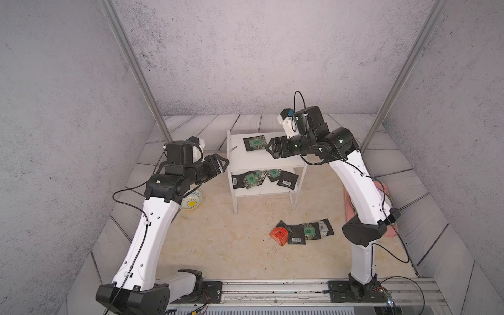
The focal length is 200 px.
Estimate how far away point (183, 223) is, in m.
0.939
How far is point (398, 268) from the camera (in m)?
0.804
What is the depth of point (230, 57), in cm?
86.5
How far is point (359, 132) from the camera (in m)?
1.174
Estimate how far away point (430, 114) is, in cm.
78.4
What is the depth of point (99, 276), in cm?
68.5
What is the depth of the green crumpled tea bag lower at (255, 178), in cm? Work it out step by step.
Real size ≈ 10.8 cm
Opposite edges: (244, 183), (266, 174)
Size in pixels = sqrt((266 - 244)^2 + (183 - 174)^2) = 24 px
Distance from the camera = focal length * real size / size in pixels = 200 * 10.8 / 24 = 90.0 cm
